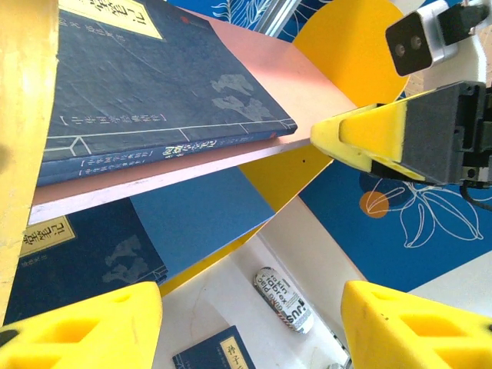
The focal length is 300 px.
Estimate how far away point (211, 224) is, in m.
0.51
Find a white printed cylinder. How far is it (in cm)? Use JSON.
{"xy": [283, 298], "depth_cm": 64.7}
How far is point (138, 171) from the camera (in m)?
0.14
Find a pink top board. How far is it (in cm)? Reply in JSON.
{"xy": [292, 81], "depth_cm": 37.7}
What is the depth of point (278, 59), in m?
0.41
